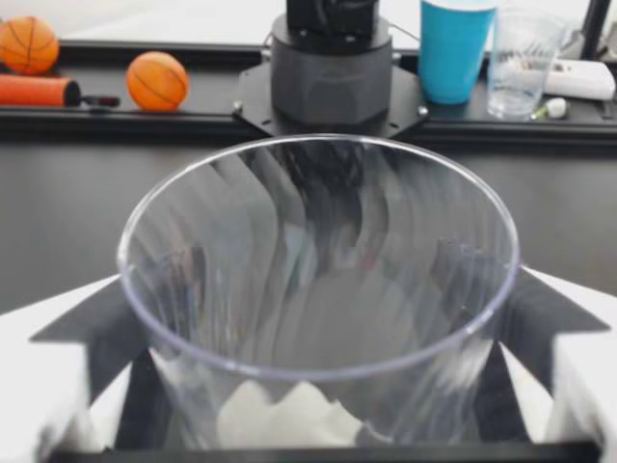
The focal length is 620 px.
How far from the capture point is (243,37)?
81.7 cm

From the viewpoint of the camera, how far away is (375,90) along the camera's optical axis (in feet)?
1.976

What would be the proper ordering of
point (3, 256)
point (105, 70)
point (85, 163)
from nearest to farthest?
1. point (3, 256)
2. point (85, 163)
3. point (105, 70)

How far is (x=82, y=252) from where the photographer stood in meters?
0.497

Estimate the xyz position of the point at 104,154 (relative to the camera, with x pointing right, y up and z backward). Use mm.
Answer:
(-218, 72, -602)

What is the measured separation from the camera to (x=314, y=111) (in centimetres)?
60.3

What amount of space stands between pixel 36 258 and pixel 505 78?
19.35 inches

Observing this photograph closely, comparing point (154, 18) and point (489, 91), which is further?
point (154, 18)

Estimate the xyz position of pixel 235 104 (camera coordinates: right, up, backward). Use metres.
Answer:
(-0.093, 0.125, -0.622)

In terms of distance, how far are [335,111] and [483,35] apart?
18.6cm

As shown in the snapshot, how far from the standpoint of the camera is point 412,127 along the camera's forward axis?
0.615 metres

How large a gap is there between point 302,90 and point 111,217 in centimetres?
21.3

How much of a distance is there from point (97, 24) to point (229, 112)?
1.052ft

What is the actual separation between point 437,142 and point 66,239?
366mm

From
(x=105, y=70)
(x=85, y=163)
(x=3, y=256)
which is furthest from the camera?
(x=105, y=70)

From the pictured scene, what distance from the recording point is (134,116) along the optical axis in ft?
2.060

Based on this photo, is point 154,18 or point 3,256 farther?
point 154,18

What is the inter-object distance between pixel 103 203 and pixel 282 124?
0.185 m

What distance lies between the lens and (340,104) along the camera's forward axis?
59.7 centimetres

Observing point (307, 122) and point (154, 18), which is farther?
point (154, 18)

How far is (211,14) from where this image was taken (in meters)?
0.863

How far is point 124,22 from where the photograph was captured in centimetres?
83.1

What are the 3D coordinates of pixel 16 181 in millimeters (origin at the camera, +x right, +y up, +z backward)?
(-284, 42, -562)
